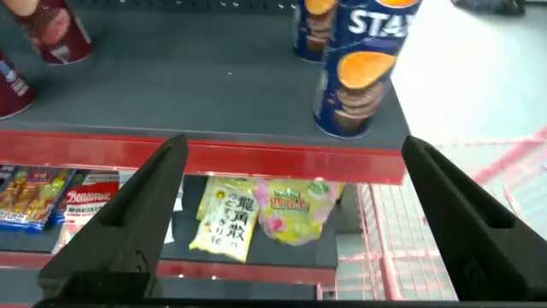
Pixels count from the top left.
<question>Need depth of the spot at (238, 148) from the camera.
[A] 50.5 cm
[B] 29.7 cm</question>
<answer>[B]</answer>
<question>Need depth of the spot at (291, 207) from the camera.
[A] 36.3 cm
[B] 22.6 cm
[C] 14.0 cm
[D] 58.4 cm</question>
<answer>[D]</answer>
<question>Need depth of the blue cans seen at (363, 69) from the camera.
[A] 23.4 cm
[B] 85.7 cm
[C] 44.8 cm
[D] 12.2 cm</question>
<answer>[A]</answer>
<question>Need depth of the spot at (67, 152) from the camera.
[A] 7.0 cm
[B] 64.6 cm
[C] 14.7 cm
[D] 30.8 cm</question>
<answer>[D]</answer>
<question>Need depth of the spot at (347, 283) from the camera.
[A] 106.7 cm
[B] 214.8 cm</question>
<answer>[A]</answer>
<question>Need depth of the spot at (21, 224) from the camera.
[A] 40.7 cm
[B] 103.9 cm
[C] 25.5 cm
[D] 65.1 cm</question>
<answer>[D]</answer>
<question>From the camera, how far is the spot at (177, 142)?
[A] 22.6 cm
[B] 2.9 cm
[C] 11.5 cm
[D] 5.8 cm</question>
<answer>[C]</answer>
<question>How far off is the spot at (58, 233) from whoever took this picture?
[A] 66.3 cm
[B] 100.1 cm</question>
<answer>[A]</answer>
